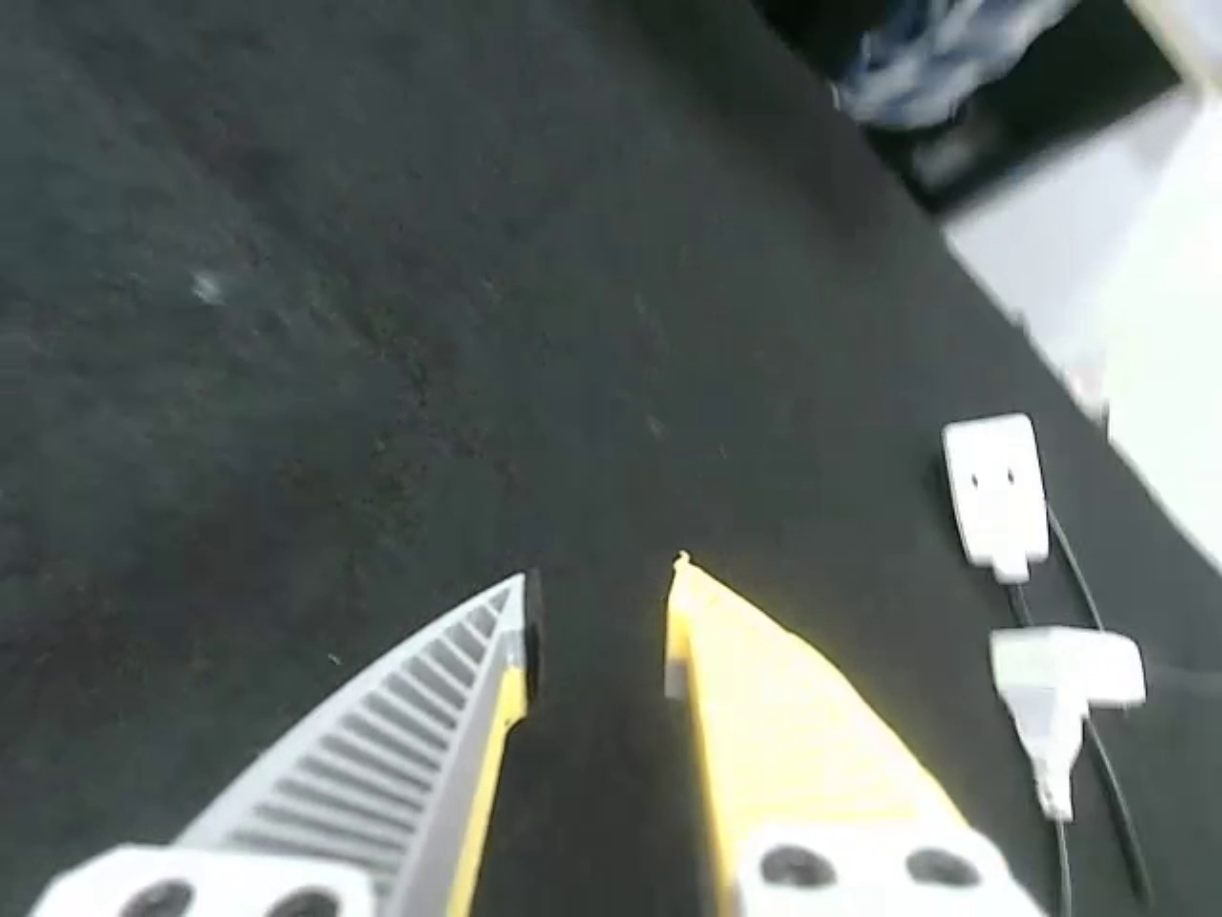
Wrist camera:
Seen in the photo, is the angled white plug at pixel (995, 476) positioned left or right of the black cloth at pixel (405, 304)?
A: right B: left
A

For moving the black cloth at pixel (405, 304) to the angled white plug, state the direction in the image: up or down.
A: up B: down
B

